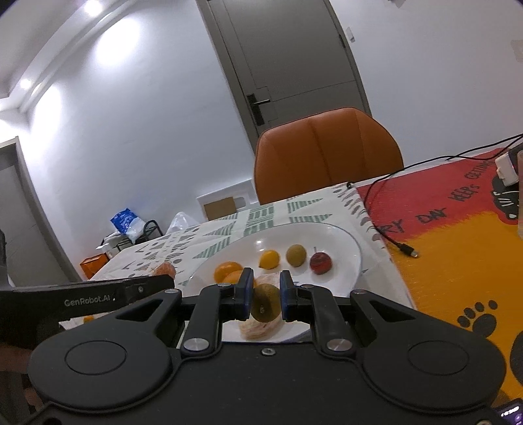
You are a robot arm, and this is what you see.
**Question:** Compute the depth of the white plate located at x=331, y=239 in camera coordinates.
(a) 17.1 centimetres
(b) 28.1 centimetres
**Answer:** b

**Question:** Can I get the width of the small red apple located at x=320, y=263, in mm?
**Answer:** 24 millimetres

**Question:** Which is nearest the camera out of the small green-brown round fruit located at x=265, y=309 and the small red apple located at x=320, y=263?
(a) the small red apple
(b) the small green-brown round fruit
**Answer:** b

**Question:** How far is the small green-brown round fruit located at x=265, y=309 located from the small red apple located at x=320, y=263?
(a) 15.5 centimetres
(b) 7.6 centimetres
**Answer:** a

